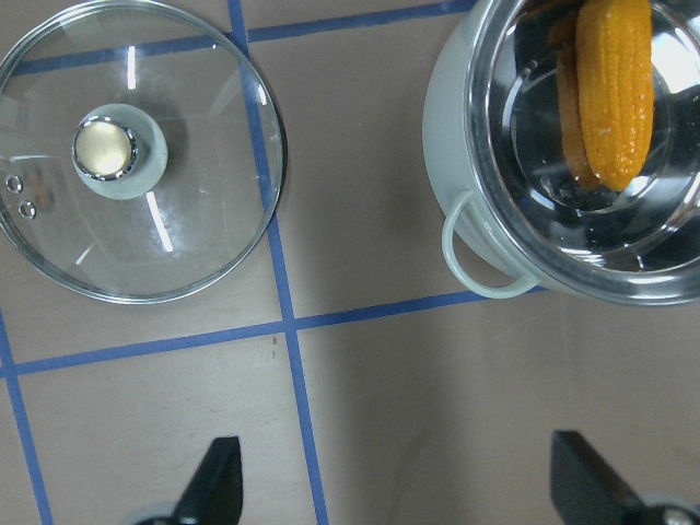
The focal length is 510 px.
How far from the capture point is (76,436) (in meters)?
0.433

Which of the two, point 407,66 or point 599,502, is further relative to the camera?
point 407,66

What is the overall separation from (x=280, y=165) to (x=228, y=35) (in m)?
0.109

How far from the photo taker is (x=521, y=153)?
14.92 inches

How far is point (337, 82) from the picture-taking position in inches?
16.14

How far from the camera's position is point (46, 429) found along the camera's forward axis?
0.431 m

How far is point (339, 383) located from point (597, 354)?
229 mm

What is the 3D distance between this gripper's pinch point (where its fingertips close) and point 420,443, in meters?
0.309

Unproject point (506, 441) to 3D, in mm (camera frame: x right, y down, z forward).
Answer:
(137, 158, 453)

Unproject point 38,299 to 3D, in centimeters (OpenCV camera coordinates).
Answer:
(-25.9, 2.9, 41.8)

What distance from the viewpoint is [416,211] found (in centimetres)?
42.5

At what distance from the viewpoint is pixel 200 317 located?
42.7 cm

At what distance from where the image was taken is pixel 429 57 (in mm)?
411

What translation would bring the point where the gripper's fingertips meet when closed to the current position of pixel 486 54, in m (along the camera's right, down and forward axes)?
(0.063, -0.176, 0.126)

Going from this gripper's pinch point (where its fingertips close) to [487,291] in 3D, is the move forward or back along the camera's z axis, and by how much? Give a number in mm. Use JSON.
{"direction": "forward", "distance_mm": 176}

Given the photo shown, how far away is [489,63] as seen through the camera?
28.7cm

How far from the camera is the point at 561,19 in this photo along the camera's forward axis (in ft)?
1.171

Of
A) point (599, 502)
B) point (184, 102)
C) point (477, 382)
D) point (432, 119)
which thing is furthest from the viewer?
point (477, 382)

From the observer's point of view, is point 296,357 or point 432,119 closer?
point 432,119

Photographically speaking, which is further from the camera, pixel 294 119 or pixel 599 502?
pixel 294 119

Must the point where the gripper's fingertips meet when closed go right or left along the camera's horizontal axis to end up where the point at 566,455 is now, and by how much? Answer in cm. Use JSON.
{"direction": "right", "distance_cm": 4.5}

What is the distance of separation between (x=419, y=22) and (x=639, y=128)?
18.6cm

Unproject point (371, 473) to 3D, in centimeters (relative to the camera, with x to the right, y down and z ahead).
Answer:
(1.6, 18.5, 45.0)

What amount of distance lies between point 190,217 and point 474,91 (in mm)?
246

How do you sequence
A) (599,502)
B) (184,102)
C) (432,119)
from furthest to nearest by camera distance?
(184,102) → (432,119) → (599,502)

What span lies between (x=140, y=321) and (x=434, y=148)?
27.7cm

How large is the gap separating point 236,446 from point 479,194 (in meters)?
0.209
